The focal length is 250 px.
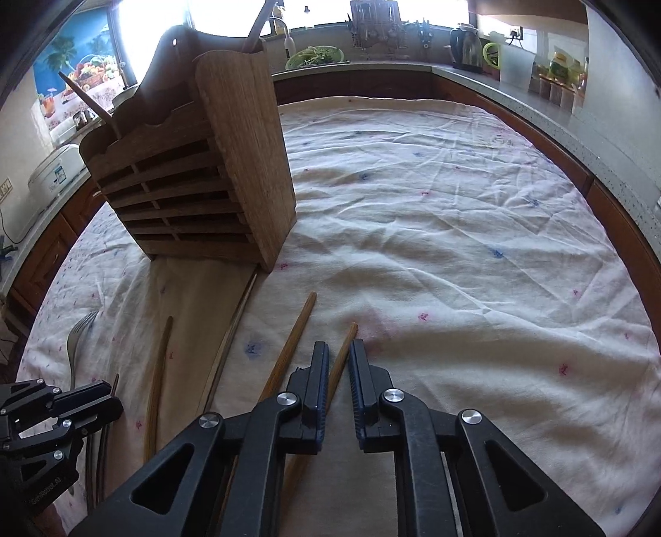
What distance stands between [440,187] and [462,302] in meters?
0.122

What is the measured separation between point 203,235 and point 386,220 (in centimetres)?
13.1

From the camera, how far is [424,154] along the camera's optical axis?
0.808 feet

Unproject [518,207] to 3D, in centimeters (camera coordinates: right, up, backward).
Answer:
(16.4, 6.8, -17.9)

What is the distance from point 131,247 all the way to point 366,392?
11.11 inches

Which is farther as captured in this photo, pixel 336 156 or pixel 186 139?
pixel 336 156

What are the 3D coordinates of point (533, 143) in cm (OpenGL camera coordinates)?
(37.6, 26.6, -31.8)

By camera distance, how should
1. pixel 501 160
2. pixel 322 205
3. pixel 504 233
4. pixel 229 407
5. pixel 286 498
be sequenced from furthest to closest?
pixel 501 160 > pixel 322 205 > pixel 504 233 > pixel 229 407 > pixel 286 498

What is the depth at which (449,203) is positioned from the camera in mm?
188

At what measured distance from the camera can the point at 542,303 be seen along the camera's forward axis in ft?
0.404

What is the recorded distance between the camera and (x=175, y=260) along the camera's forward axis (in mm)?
185

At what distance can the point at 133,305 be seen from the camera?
0.163 meters

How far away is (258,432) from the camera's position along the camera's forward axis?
62 millimetres

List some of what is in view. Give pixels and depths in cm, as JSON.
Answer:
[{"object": "wooden chopstick", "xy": [346, 343], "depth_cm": 12.9}, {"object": "flowered tablecloth", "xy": [455, 231], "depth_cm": 16.8}]

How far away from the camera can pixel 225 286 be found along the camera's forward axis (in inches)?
6.34

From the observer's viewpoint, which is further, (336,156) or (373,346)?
(336,156)

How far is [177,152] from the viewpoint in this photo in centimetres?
10.0

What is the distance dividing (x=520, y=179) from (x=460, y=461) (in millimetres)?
279
